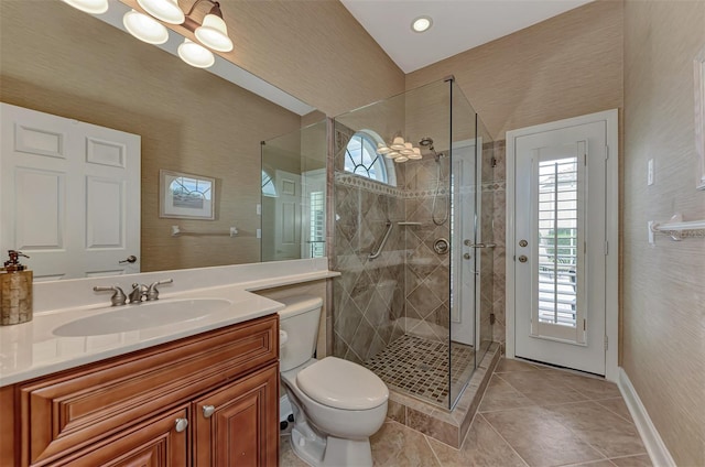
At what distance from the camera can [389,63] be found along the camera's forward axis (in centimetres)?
279

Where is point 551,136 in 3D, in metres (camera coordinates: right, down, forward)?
(1.62, -0.79, 2.24)

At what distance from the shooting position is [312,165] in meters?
1.96

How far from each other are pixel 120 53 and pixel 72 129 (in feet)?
1.20

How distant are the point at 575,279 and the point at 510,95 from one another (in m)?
1.65

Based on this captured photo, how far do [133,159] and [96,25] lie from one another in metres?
0.49

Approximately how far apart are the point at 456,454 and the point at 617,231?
1903 millimetres

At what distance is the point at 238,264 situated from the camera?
57.2 inches

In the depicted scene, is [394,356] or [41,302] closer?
[41,302]

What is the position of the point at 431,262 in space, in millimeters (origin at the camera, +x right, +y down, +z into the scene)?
(661, 245, 2312)

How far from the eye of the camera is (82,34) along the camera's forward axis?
1002 millimetres

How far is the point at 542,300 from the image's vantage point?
7.45ft

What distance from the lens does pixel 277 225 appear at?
1718 mm

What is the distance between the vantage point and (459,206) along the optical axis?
82.0 inches

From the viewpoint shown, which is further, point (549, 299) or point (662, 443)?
point (549, 299)

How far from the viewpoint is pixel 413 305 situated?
2494 mm

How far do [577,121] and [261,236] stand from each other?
8.19 feet

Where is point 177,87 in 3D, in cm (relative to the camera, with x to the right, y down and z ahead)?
(-80, -67, 126)

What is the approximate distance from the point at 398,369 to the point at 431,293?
2.16 feet

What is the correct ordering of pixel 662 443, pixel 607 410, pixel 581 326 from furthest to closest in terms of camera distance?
pixel 581 326 → pixel 607 410 → pixel 662 443

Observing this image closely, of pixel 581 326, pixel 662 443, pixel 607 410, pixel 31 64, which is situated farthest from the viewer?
pixel 581 326

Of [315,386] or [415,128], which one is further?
[415,128]

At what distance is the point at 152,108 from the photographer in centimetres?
117
